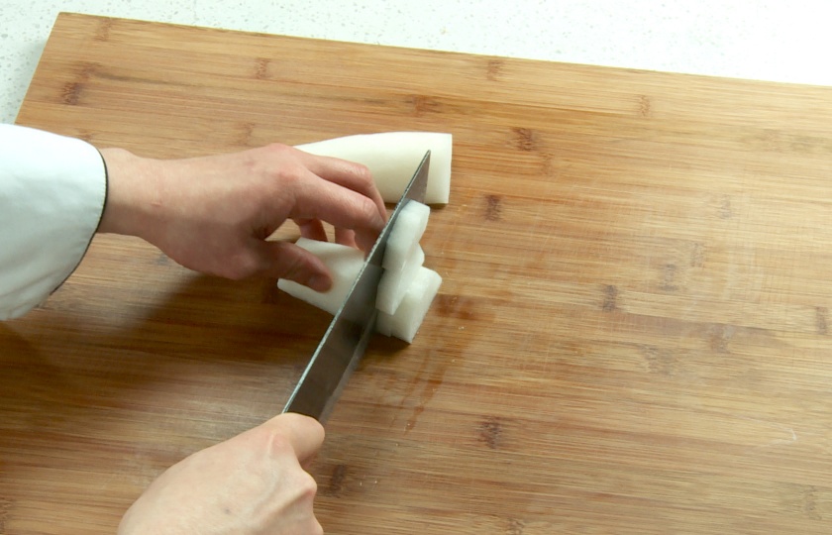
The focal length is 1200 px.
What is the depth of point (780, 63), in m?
1.03
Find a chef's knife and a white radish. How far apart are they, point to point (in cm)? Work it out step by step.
Chef's knife: at (351, 321), depth ≈ 77.2 cm
White radish: at (395, 160), depth ≈ 85.5 cm
Offset in the image plane ≈ 11.5 cm
Depth offset = 85.5 - 77.2 = 8.3 cm
Distance = sqrt(offset in the image plane^2 + depth offset^2) = sqrt(11.5^2 + 8.3^2) = 14.2 cm
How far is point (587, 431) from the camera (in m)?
0.79
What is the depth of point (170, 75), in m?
0.92
